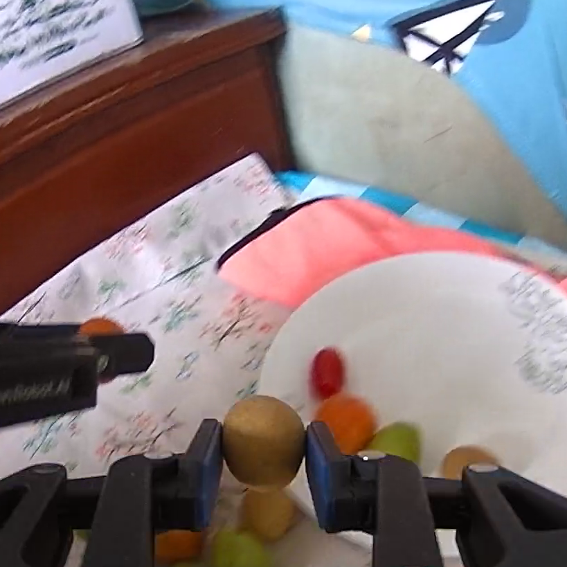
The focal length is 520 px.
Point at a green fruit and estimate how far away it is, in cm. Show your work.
Location: (400, 439)
Endpoints: (375, 432), (422, 447)
Span in pixels = √((422 − 375)² + (447 − 432)²) = 49 px
Physical span ≈ 2.3 cm
Distance = focal length × physical span / span in pixels = 520 × 2.3 / 49 = 24.4 cm
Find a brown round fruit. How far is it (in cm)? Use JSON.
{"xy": [265, 442], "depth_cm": 13.2}
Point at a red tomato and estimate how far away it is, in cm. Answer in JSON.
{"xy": [327, 370], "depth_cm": 28.3}
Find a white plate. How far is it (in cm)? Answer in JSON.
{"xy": [435, 331], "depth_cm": 30.2}
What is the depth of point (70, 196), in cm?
41.0
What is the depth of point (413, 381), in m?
0.280
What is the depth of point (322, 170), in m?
0.543
